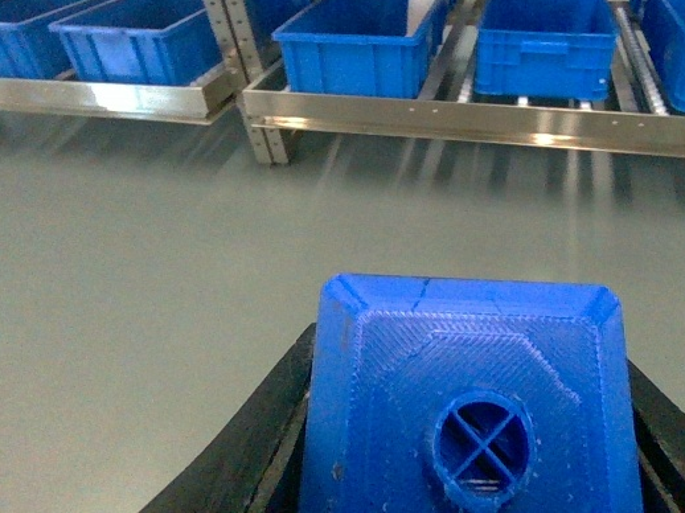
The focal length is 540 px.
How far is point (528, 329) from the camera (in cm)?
7.0
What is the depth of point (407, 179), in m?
1.695
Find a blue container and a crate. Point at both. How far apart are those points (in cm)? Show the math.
Blue container: pixel (475, 397), depth ≈ 6.8 cm
Crate: pixel (546, 42), depth ≈ 124.2 cm
Gap in the image plane ≈ 51.3 cm
Depth gap = 124.2 − 6.8 = 117.4 cm
Straight-line distance = √(gap in the image plane² + depth gap²) = √(51.3² + 117.4²) = 128.1 cm
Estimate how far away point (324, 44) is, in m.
1.278
